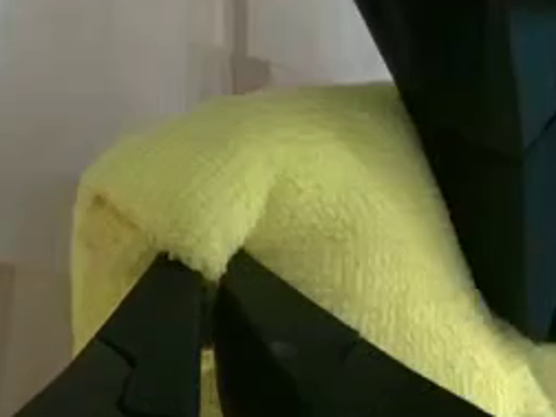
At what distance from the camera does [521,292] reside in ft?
0.386

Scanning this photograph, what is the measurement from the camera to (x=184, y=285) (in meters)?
0.089

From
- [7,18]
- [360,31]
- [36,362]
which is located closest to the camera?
[36,362]

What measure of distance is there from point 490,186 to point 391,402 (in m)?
0.054

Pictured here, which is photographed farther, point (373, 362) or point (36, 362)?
point (36, 362)

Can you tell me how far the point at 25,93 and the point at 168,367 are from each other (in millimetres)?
97

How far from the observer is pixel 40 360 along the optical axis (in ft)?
0.415

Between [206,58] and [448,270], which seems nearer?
[448,270]

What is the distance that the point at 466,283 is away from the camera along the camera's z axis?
0.392ft

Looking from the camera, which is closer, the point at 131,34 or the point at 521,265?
the point at 521,265

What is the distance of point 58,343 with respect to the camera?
129 mm

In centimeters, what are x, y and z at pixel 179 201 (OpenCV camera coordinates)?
(-1.4, -0.1, 9.8)

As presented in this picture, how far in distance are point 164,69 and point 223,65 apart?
0.054ft

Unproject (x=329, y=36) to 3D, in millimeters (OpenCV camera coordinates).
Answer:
(13, -47, 197)

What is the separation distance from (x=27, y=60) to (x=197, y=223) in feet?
0.249

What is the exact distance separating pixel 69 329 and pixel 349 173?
0.060 m

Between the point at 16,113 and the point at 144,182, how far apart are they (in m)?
0.057

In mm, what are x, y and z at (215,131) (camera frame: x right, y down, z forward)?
(-10, -12, 107)

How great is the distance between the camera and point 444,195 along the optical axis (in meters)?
0.121

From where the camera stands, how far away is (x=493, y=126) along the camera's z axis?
10.7 centimetres

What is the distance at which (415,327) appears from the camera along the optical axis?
11.1 cm

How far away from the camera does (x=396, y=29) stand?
121mm

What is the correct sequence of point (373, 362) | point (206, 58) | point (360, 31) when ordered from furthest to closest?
point (360, 31) → point (206, 58) → point (373, 362)
